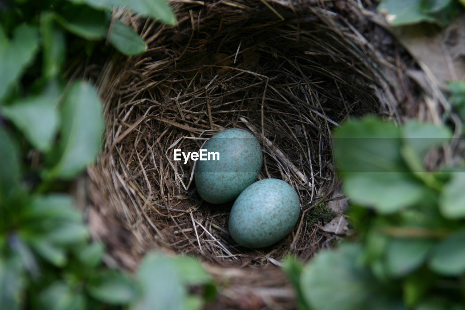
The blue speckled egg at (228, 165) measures 21 mm across.
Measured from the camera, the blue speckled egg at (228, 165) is 134 mm away.
